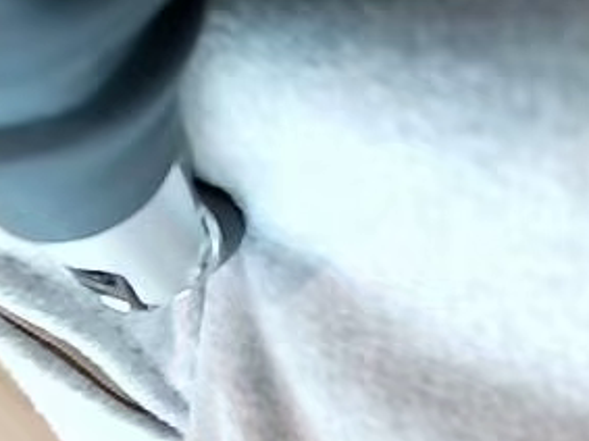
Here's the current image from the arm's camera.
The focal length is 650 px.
[request] How far away does the spot at column 571, row 40 sit from the point where this was shot?
[reply] 0.096 m
[request] What is the depth value of the spot at column 184, row 248?
[reply] 0.104 m
[request] Under 0.2 m from the camera, the spot at column 267, row 258?
[reply] yes
[request] How far into the scene is the spot at column 46, row 215, counting from the camera?
[reply] 0.083 m
[request] Distance of the spot at column 569, row 296 from the lens?
[reply] 0.111 m
[request] Tell me the distance from the viewpoint to the spot at column 209, row 171.
[reply] 0.110 m
[request] Are the camera and the spot at column 229, row 98 separated by more than 0.2 m?
[reply] no
